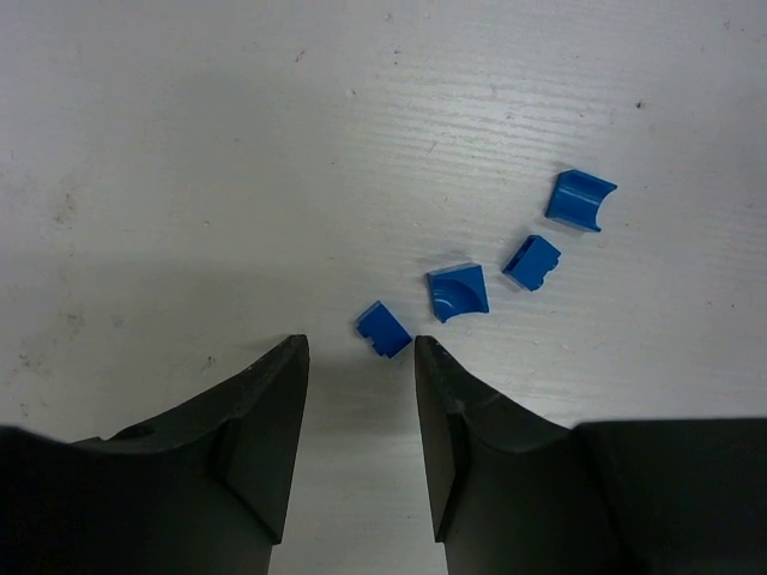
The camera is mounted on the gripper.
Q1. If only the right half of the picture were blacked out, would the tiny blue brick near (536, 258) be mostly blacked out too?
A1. yes

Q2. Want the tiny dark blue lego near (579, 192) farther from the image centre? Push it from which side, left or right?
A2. left

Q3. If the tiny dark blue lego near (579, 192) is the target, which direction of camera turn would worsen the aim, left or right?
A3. left

